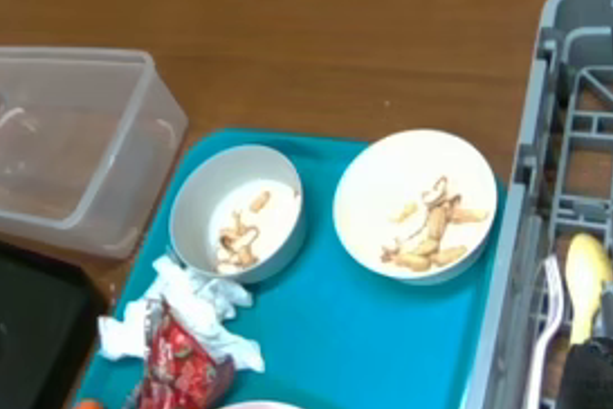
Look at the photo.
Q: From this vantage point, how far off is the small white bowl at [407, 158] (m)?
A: Depth: 0.577 metres.
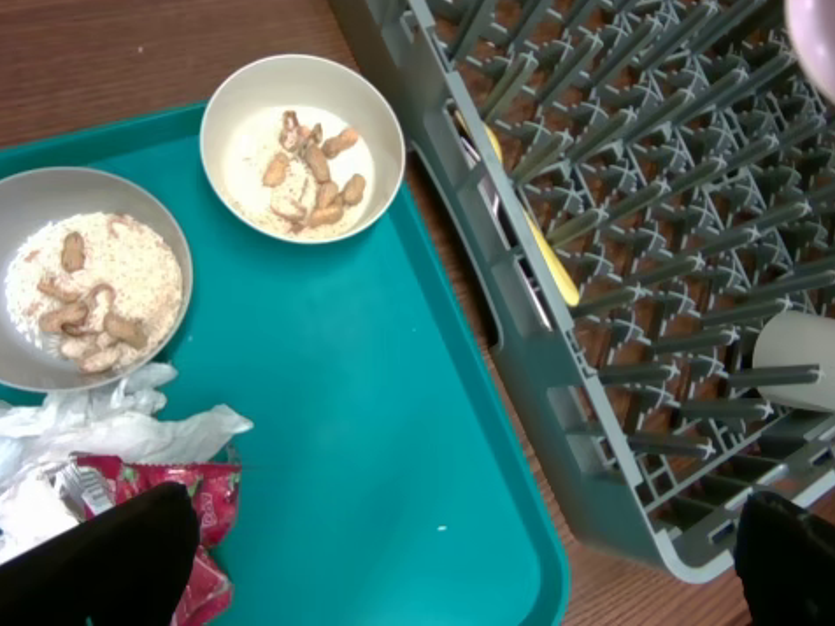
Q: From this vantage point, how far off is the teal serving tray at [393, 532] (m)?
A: Depth: 0.368 metres.
